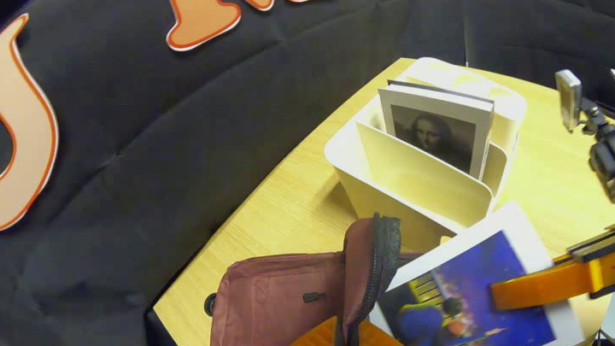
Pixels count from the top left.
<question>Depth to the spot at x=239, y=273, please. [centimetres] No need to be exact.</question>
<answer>37 centimetres</answer>
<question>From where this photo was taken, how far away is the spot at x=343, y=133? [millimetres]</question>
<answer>402 millimetres</answer>
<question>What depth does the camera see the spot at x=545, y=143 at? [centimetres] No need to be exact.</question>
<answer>46 centimetres</answer>
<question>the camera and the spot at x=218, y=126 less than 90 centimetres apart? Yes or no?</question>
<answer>yes</answer>
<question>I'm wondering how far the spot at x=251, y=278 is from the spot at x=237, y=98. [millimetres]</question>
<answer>344 millimetres</answer>
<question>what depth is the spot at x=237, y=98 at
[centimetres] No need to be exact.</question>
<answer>47 centimetres</answer>
